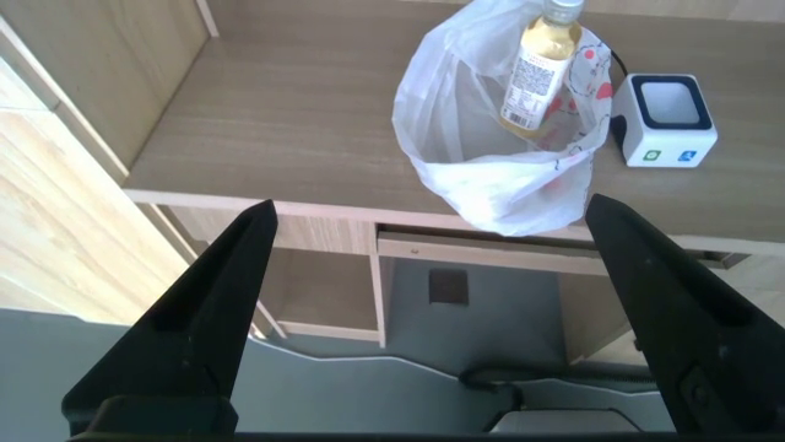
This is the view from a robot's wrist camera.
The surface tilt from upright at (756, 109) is 90 deg.
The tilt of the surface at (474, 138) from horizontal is 4 deg.
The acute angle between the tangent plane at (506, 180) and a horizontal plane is 71 deg.
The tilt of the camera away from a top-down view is 34 deg.
